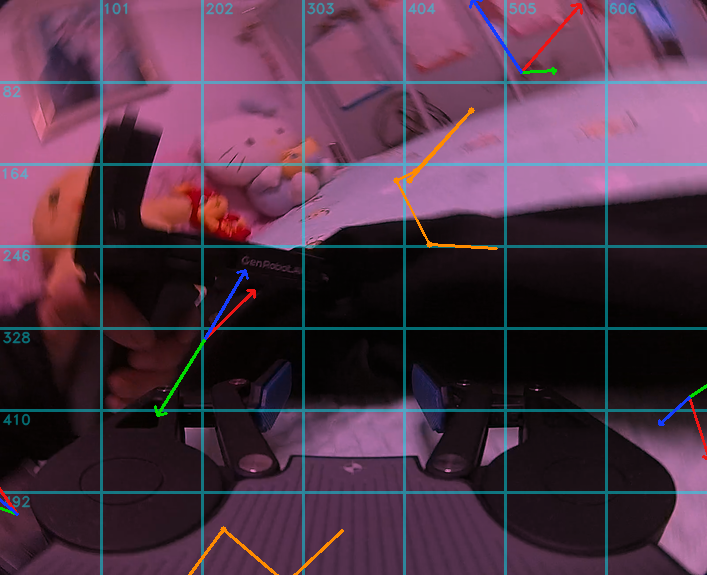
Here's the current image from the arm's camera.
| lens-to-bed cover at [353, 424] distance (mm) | 173 |
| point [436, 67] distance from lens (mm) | 1738 |
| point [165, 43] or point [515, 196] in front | point [515, 196] |
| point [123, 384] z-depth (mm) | 138 |
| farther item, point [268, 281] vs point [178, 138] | point [178, 138] |
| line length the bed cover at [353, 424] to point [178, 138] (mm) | 1515 |
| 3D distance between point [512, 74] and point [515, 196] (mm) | 1904 |
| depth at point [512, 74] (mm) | 1550 |
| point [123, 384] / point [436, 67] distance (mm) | 2287 |
